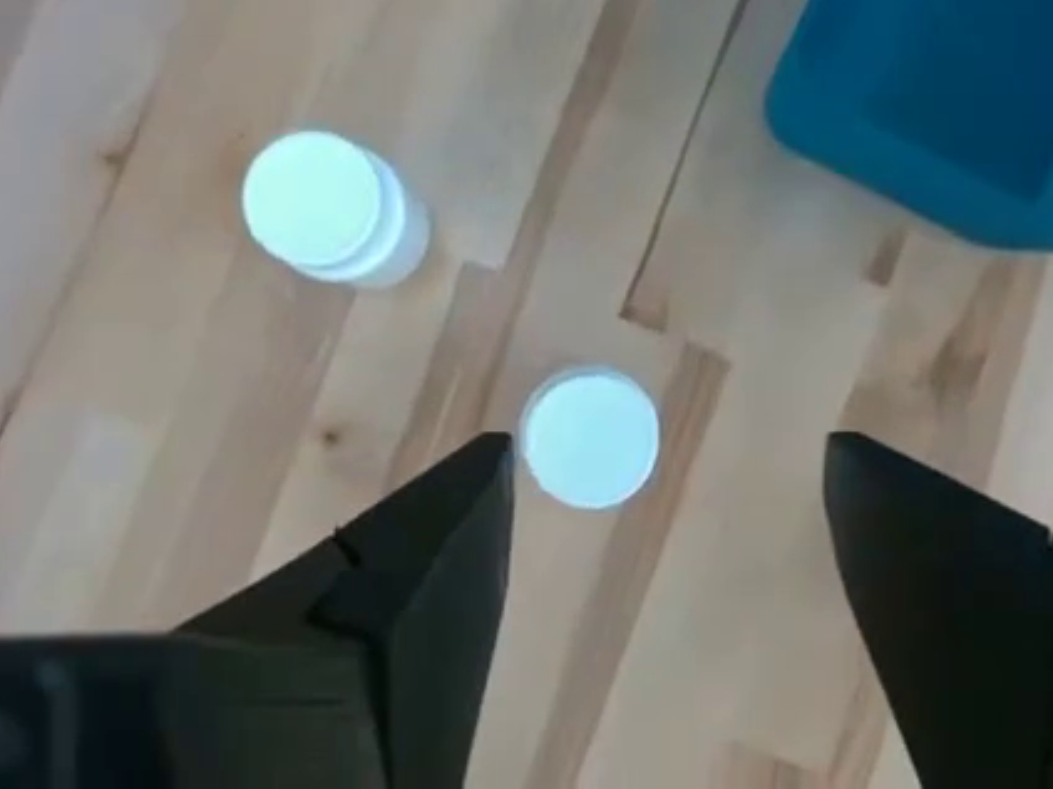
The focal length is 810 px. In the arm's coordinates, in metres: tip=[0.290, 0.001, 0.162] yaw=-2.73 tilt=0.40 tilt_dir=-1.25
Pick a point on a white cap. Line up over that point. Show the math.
White cap: at (309, 192)
Spot straight below the gripper: (638, 422)
Offset right in the image ~ -0.085 m
Offset up in the image ~ 0.060 m
Image right, in the arm's axes = (cos(yaw), sin(yaw)) = (cos(-2.73), sin(-2.73)) = (-0.916, -0.400)
Image up, in the arm's axes = (-sin(yaw), cos(yaw)) = (0.400, -0.916)
Move = offset right * image right + offset up * image up = -0.085 * (-0.916, -0.400) + 0.060 * (0.400, -0.916) = (0.102, -0.021) m
Target = tip + move = (0.290, 0.001) + (0.102, -0.021) = (0.392, -0.020) m
Distance to move = sqrt(0.102**2 + (-0.021)**2) = 0.104 m
Lined up to begin with (within 0.02 m)? 0.104 >= 0.02, so no
